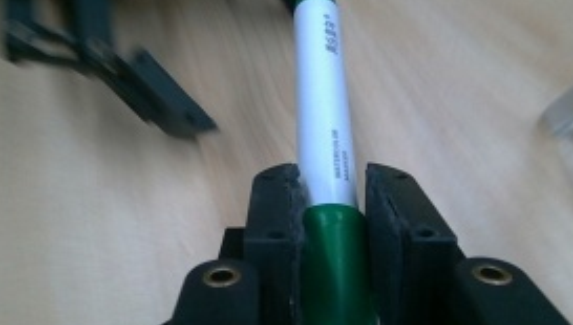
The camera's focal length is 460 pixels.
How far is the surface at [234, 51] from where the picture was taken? around 20.6 cm
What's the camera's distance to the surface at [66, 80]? around 19.6 cm
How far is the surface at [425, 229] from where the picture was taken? around 7.4 cm
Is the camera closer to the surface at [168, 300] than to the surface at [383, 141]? yes
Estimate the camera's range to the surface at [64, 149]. around 17.8 cm
